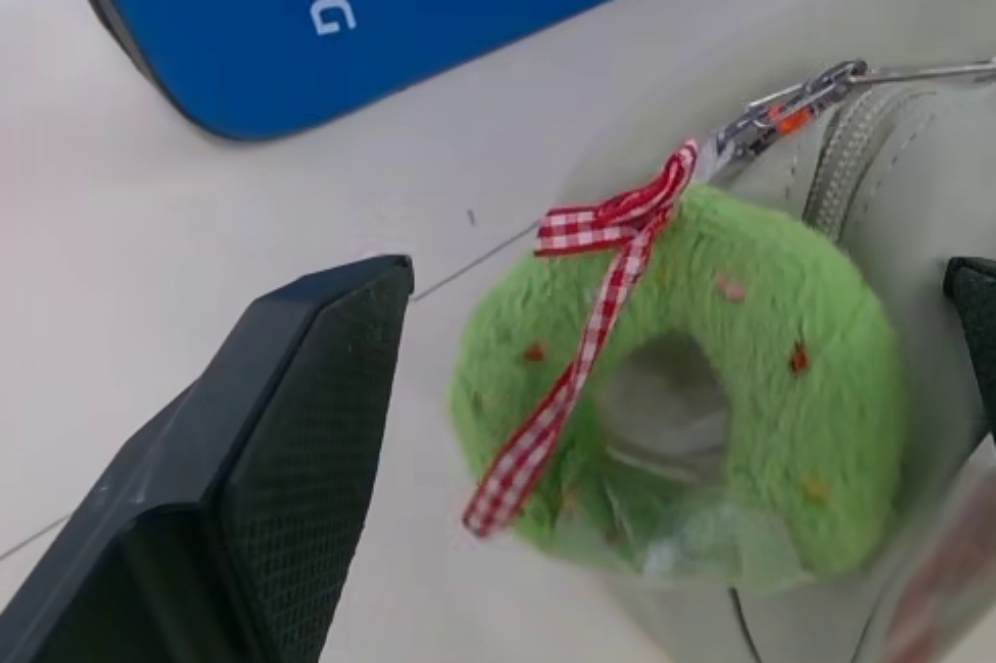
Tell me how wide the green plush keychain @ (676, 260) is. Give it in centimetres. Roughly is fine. 6 centimetres
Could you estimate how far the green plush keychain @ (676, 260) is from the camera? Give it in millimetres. 100 millimetres
